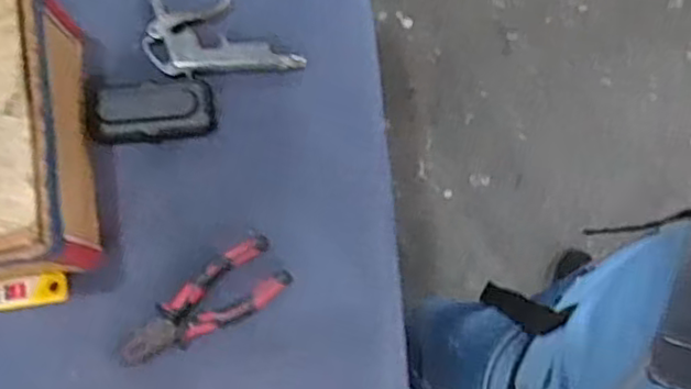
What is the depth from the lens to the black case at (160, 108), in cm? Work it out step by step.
Opposite edges: (88, 120), (214, 105)
True size across the line of sight ~ 11.2 cm
Size in pixels = sqrt((214 - 88)**2 + (120 - 105)**2) = 127 px
Focal length ~ 730 px
Distance from the camera = focal length * true size / size in pixels = 730 * 11.2 / 127 = 64.4 cm
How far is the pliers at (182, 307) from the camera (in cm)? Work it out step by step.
Opposite edges: (120, 348), (267, 250)
True size across the line of sight ~ 14.9 cm
Size in pixels = sqrt((267 - 120)**2 + (348 - 250)**2) = 177 px
Distance from the camera = focal length * true size / size in pixels = 730 * 14.9 / 177 = 61.5 cm
